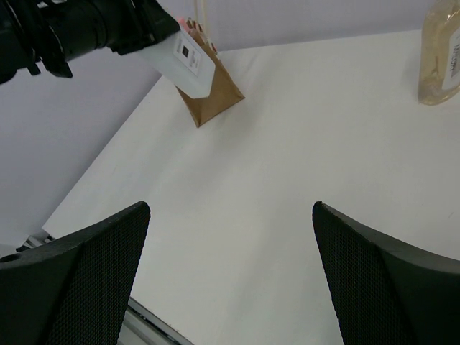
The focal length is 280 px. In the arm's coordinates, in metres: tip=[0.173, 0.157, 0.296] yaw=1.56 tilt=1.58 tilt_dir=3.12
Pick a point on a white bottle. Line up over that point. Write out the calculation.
White bottle: at (177, 57)
Spot straight below the gripper: (333, 320)
Error right in the picture ~ -0.112 m
Error up in the picture ~ 0.326 m
Picture right, in the arm's axes = (cos(yaw), sin(yaw)) = (cos(1.56), sin(1.56)) = (0.011, 1.000)
Picture up, in the arm's axes = (-sin(yaw), cos(yaw)) = (-1.000, 0.011)
Move = error right * picture right + error up * picture up = -0.112 * (0.011, 1.000) + 0.326 * (-1.000, 0.011) = (-0.327, -0.108) m
New position = tip + move = (0.173, 0.157) + (-0.327, -0.108) = (-0.154, 0.049) m
Length of the move = sqrt((-0.327)**2 + (-0.108)**2) = 0.344 m
Lined up before the move (within 0.02 m)? 0.344 >= 0.02, so no
